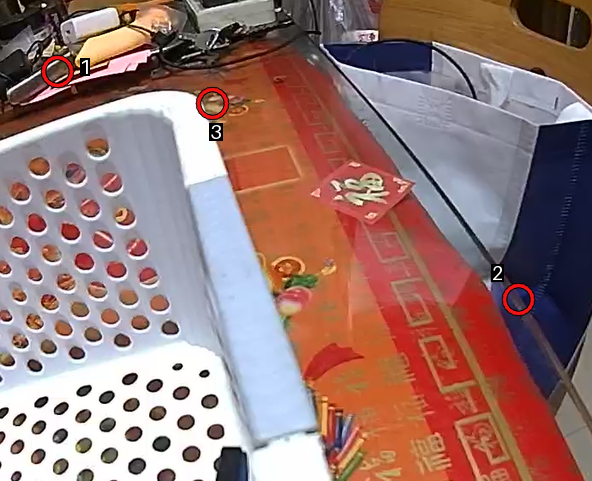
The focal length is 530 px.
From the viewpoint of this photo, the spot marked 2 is 11 in away.
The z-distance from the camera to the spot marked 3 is 20 in.
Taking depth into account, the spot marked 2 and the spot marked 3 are 14 in apart.
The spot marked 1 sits 22 in from the camera.
